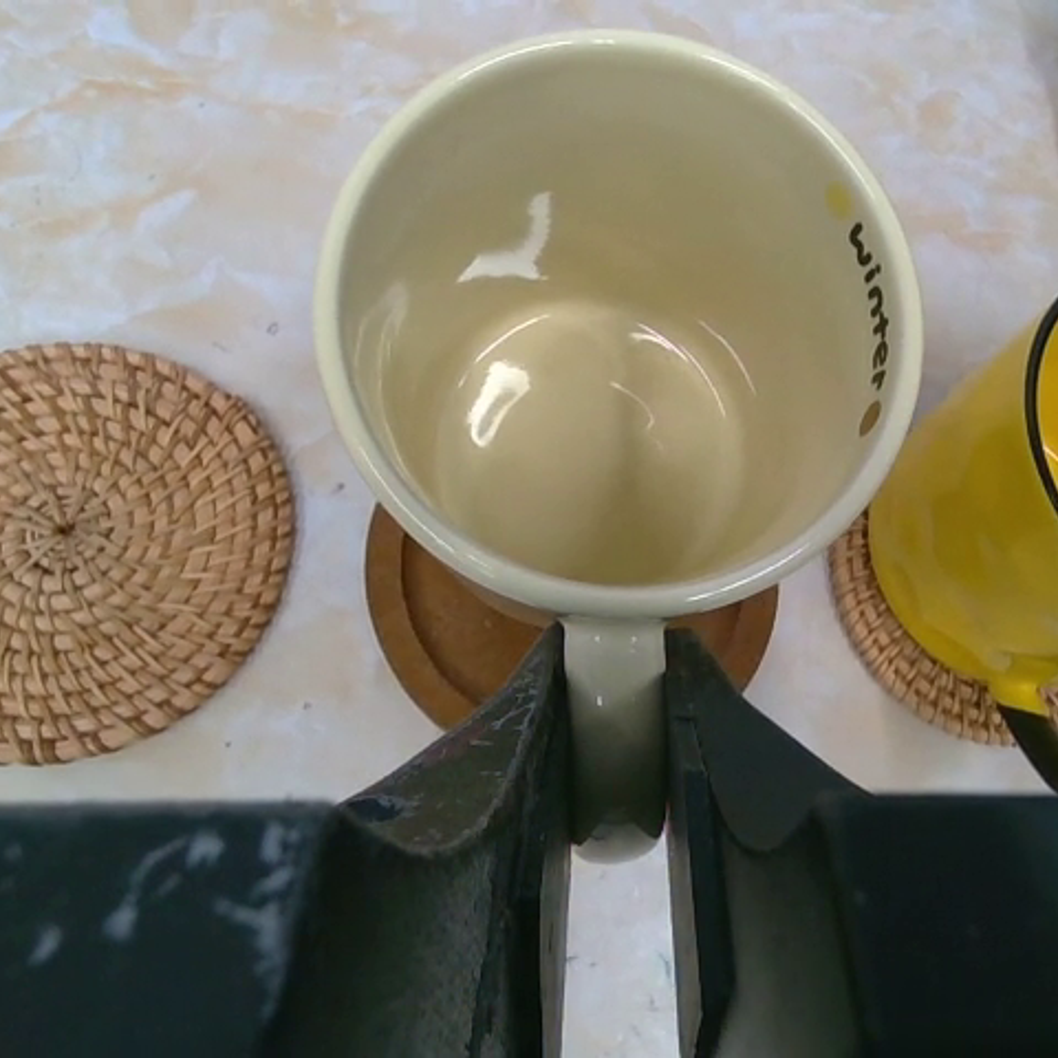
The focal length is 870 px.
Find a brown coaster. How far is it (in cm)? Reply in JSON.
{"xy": [122, 523], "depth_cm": 21.3}
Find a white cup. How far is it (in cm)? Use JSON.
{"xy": [620, 309], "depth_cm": 16.0}
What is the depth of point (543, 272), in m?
0.150
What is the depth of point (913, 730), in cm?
24.3
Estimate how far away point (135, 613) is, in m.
0.208
